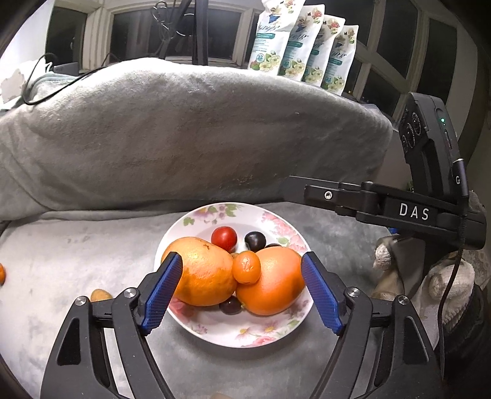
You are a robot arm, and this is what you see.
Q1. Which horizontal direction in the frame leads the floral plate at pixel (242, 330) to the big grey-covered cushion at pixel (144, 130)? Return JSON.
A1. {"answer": "left"}

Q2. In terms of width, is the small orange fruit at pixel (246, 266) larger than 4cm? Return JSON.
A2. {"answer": false}

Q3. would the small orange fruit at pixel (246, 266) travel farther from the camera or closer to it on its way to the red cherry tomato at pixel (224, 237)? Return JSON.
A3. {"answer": "farther"}

